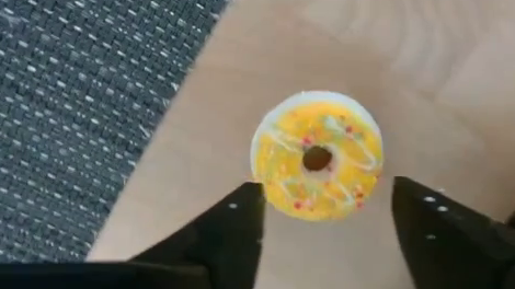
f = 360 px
* **the yellow sprinkled donut width across (mm):** 49
* **range to the yellow sprinkled donut (mm):** 130
